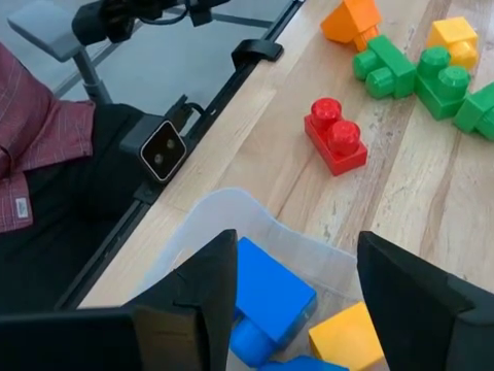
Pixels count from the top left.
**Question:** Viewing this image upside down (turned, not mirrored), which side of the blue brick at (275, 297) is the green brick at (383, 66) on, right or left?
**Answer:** Left

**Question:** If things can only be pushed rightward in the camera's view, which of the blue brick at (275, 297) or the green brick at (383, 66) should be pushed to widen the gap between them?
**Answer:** The green brick

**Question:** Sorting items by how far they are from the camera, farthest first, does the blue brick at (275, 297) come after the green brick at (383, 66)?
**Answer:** Yes

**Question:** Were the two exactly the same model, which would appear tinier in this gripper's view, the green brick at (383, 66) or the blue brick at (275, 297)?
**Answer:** The green brick

